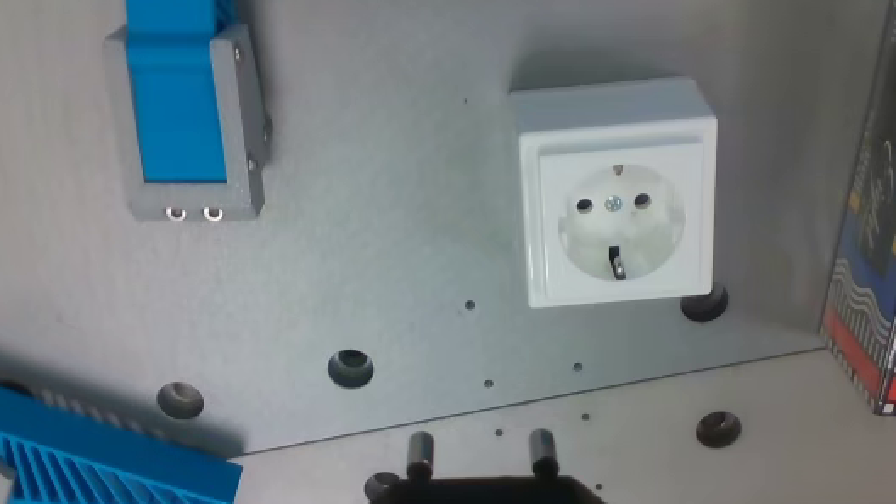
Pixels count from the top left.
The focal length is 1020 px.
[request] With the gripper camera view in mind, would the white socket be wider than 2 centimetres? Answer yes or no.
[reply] yes
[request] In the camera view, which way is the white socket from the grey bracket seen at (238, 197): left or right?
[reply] right
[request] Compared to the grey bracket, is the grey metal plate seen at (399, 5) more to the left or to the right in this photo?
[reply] right
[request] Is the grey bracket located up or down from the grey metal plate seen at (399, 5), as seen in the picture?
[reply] down
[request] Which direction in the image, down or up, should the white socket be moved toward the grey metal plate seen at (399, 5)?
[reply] up
